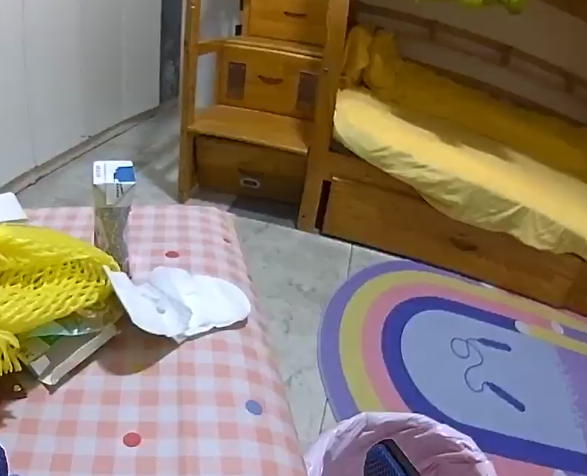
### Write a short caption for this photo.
Cluttered checked table in a child's bedroom

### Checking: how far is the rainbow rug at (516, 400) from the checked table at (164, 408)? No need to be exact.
100 centimetres

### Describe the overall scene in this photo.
A bedroom has a wooden bunk bed with yellow bedding, drawers built into its steps, and a colourful rug on a tiled floor. In the foreground, a surface with a pink and white checked cover holds a yellow net-like item, some white items and a box-topped container. A pink-lined bin or bag sits at the bottom edge near a dark gripper-like part.

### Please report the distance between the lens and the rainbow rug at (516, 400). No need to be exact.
99 centimetres

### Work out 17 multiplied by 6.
102

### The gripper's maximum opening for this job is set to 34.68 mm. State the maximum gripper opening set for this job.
The maximum gripper opening is set to 34.68 mm.

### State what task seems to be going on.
Someone or a robot seems to be tidying the table, perhaps putting rubbish into a lined bin.

